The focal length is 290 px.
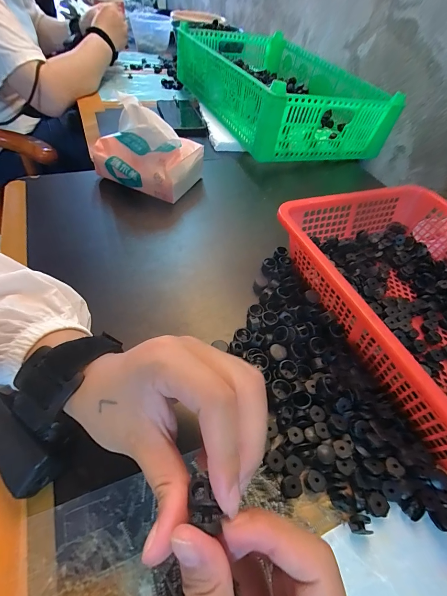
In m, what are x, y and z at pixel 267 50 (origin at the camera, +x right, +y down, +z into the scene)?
(0.116, -0.653, 0.762)

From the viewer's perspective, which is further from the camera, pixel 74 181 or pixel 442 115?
pixel 442 115

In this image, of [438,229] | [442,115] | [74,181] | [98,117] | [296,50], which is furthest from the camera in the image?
[296,50]

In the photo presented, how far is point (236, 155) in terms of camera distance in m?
0.539

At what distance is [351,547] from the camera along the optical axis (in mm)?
189

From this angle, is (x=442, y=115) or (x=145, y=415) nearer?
(x=145, y=415)

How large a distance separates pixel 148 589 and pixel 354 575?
0.417 feet

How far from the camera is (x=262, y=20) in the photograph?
35.14 inches

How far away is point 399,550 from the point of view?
0.191 meters

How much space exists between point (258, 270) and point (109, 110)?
525 millimetres

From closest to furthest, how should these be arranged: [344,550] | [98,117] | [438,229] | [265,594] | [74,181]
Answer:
[265,594]
[344,550]
[438,229]
[74,181]
[98,117]

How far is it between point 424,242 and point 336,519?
338 mm

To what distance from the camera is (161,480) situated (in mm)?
133

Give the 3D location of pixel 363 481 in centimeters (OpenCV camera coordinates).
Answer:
(10.0, 13.2, 20.7)

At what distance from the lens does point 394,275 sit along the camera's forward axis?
35.4 centimetres

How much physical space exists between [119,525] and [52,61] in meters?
0.772

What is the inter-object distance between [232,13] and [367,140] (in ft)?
3.035

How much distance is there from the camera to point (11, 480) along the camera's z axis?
0.176m

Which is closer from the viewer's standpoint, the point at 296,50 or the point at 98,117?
the point at 98,117

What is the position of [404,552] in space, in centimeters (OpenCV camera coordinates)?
(12.0, 16.8, 19.1)

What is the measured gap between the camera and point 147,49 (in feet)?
3.168

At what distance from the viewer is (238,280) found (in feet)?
1.102
